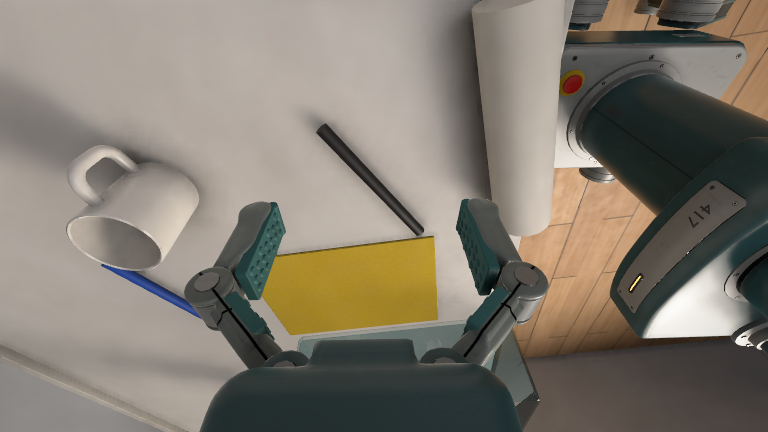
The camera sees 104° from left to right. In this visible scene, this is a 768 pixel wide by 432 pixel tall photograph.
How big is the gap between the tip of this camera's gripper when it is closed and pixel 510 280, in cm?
5.7

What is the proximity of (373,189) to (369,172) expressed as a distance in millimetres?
21

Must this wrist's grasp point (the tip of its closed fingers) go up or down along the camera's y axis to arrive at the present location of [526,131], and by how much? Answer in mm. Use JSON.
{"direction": "up", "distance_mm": 68}

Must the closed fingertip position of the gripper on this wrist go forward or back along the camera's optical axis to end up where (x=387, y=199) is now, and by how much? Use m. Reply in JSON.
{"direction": "forward", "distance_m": 0.226}

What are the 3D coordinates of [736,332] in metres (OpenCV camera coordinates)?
(0.509, 0.168, 0.434)

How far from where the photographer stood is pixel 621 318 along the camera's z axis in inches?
82.04

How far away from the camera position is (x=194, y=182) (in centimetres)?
33.8

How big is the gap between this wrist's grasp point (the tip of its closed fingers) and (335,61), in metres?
0.197

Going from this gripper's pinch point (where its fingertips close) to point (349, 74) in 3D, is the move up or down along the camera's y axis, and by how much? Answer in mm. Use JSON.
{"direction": "up", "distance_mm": 125}

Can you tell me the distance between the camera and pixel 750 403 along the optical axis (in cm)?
204.3

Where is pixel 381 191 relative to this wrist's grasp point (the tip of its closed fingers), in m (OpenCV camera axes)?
(0.003, -0.027, 0.218)

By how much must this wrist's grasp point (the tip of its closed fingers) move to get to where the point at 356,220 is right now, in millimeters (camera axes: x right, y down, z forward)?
(-30, 7, 264)

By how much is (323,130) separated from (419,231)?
0.567 ft

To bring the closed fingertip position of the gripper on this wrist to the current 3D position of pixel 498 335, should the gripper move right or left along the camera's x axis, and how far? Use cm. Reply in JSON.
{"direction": "right", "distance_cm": 3.5}

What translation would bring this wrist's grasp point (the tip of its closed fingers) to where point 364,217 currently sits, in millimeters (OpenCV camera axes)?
(-19, 3, 261)

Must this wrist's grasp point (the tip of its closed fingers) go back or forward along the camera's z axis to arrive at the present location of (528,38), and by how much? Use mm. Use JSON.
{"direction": "forward", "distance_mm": 81}

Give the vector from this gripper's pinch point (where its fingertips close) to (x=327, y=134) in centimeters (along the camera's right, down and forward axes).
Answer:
(-4.9, -7.8, 17.1)

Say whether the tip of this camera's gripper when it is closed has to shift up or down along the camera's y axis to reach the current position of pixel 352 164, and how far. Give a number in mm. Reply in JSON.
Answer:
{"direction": "up", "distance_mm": 53}

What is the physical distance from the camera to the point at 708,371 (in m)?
2.212
